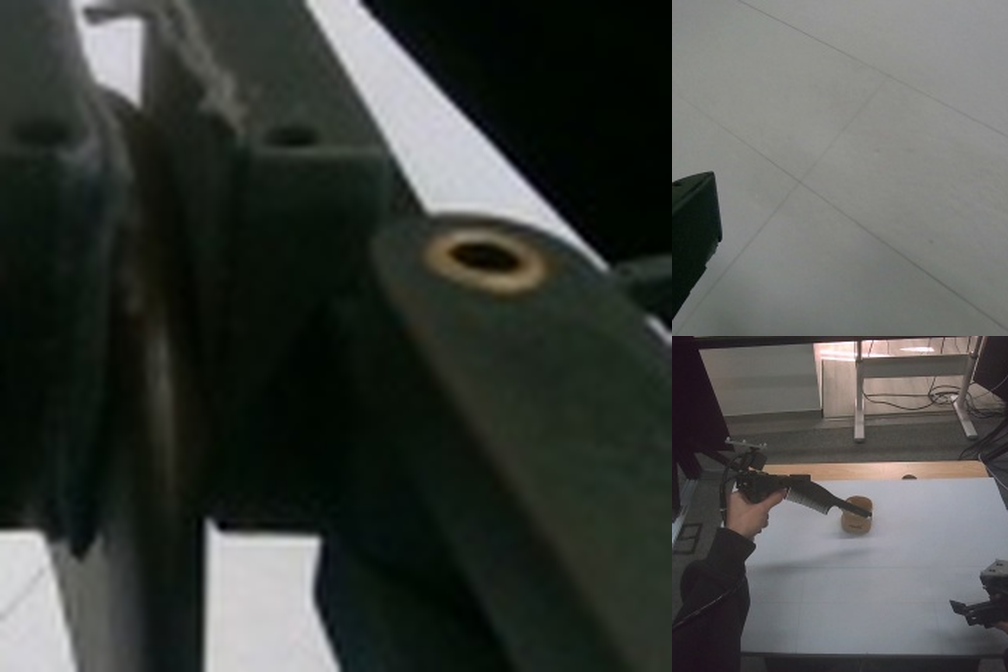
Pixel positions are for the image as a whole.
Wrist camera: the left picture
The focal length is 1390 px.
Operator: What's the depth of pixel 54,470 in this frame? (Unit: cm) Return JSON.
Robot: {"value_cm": 9.5}
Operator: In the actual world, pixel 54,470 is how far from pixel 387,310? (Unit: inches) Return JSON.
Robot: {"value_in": 1.1}
